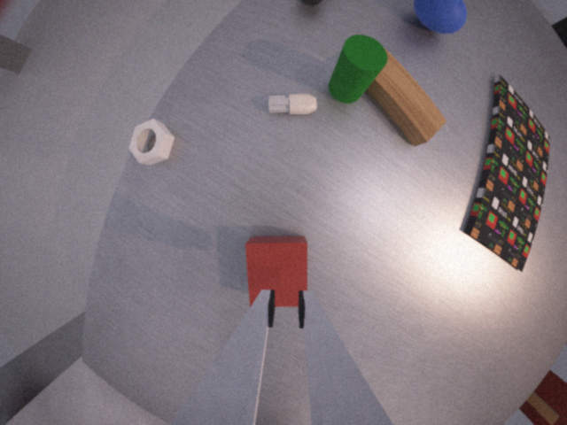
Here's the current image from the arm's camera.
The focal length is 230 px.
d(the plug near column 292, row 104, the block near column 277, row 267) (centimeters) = 11.7
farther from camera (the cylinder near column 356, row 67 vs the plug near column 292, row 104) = plug
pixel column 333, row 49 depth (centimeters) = 15.7
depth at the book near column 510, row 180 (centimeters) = 15.4
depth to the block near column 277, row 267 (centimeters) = 15.3
